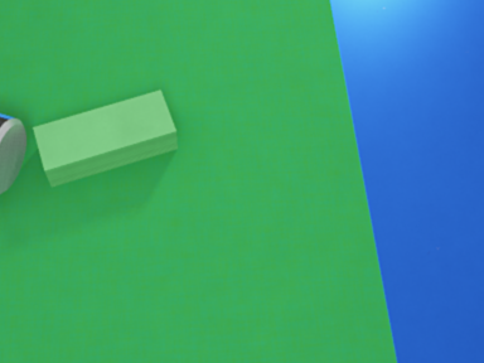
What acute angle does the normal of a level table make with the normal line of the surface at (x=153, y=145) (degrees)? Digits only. 89
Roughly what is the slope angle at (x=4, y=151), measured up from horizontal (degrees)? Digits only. 90
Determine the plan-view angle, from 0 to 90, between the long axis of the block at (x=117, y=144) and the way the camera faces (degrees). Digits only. 65
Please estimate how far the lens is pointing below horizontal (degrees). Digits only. 64
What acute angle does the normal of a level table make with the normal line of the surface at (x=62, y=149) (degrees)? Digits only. 0
